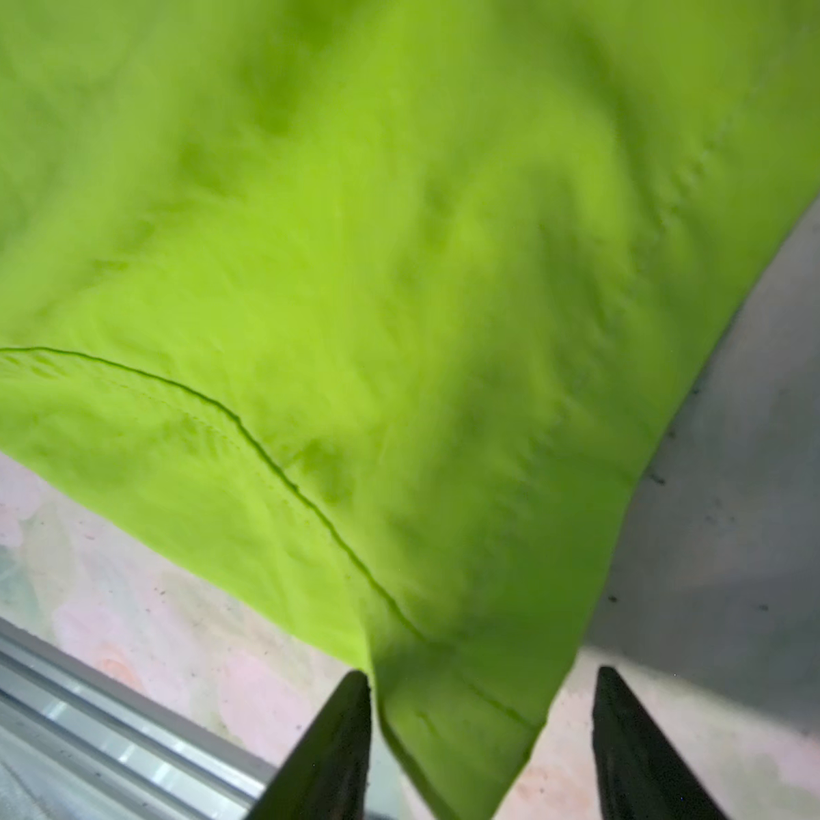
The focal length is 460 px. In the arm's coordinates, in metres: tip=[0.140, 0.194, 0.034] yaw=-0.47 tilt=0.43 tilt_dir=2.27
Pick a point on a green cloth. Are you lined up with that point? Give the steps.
Green cloth: pixel (333, 266)
Spot straight below the gripper: (504, 615)
Gap right in the picture ≈ -0.034 m
Gap up in the picture ≈ 0.077 m
Picture right, in the arm's axes = (cos(yaw), sin(yaw)) = (cos(-0.47), sin(-0.47)) = (0.892, -0.453)
Picture up, in the arm's axes = (-sin(yaw), cos(yaw)) = (0.453, 0.892)
Move = gap right * picture right + gap up * picture up = -0.034 * (0.892, -0.453) + 0.077 * (0.453, 0.892) = (0.005, 0.084) m
New position = tip + move = (0.140, 0.194) + (0.005, 0.084) = (0.145, 0.278) m
Distance to move = sqrt(0.005^2 + 0.084^2) = 0.084 m
Lined up (within 0.02 m)? 0.084 >= 0.02, so no
